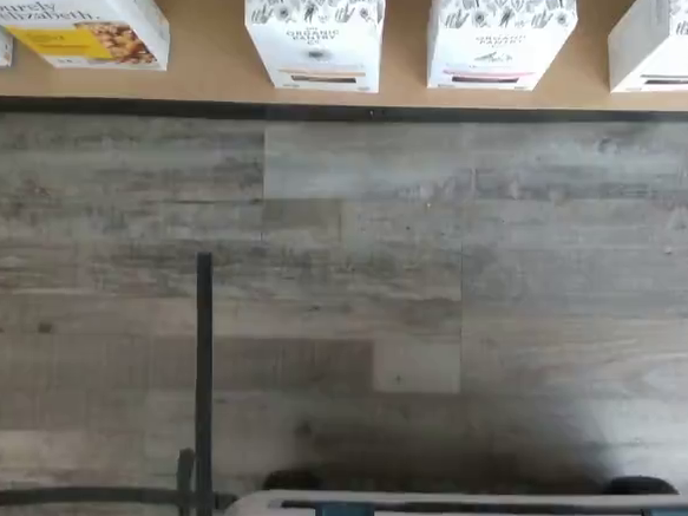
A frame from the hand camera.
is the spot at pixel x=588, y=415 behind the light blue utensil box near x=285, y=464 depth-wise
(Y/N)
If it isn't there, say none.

none

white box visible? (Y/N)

Y

